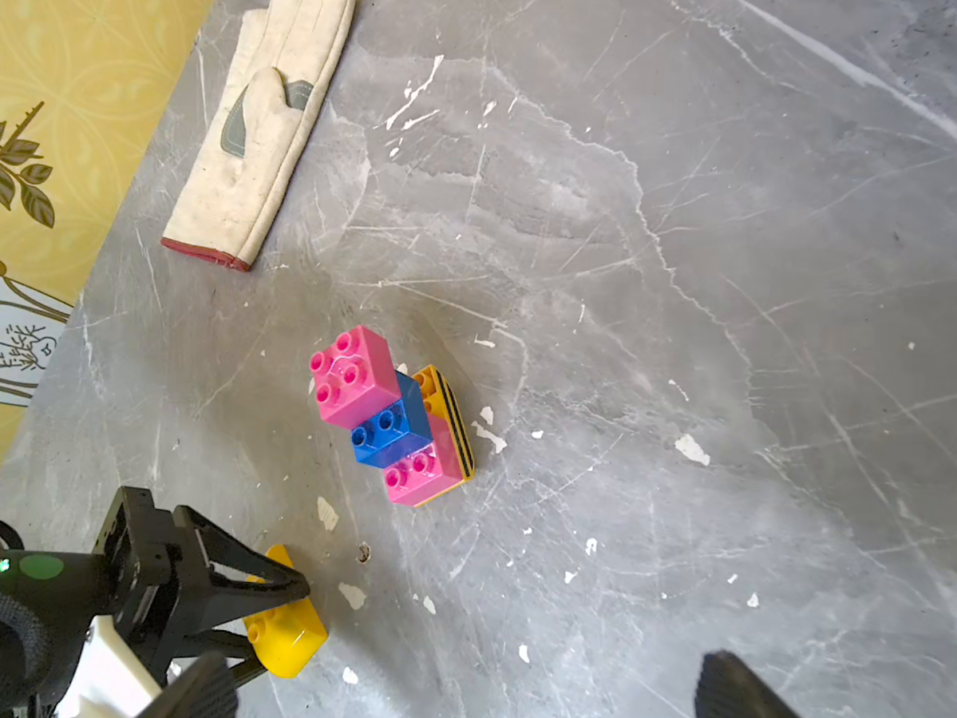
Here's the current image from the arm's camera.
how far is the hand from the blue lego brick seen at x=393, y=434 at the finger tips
6.0 inches

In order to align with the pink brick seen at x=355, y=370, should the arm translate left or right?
left

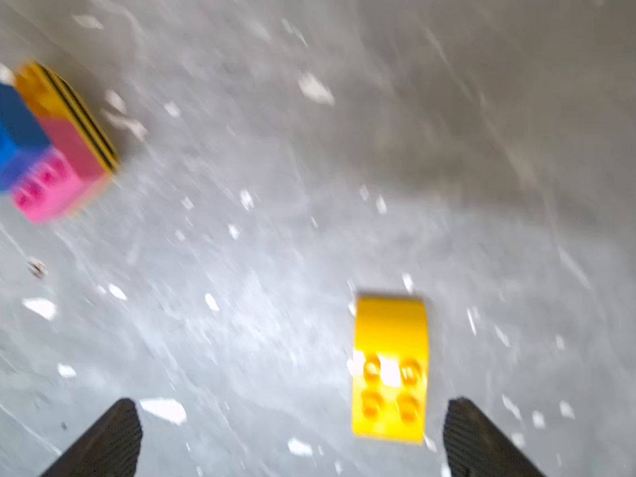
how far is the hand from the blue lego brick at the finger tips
5.3 inches

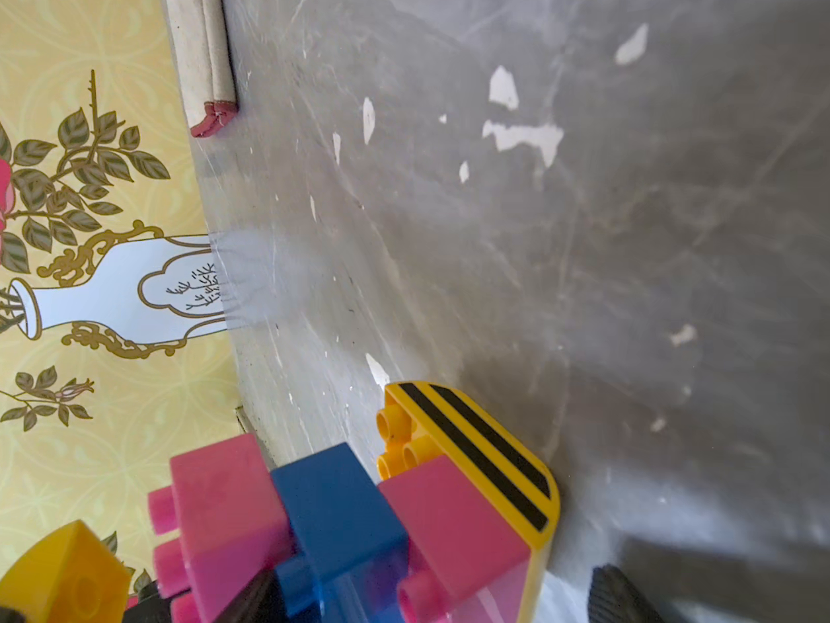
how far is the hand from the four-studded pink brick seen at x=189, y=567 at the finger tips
2.0 inches

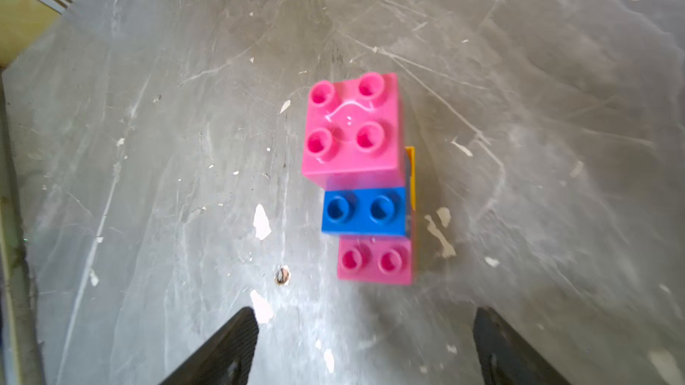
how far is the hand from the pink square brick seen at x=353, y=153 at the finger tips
2.4 inches

